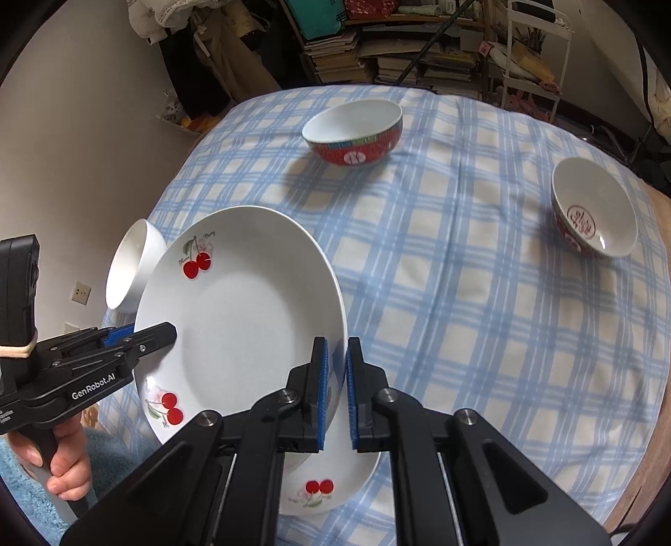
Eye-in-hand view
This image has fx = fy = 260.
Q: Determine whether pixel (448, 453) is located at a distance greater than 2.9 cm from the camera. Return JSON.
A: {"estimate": true}
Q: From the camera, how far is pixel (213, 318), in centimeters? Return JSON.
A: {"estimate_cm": 17.7}
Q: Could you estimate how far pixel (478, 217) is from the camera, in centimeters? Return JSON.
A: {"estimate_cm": 21.4}
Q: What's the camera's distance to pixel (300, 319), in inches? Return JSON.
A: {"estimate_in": 5.9}
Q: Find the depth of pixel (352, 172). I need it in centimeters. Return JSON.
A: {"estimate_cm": 27.3}
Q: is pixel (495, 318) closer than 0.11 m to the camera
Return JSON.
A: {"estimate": false}
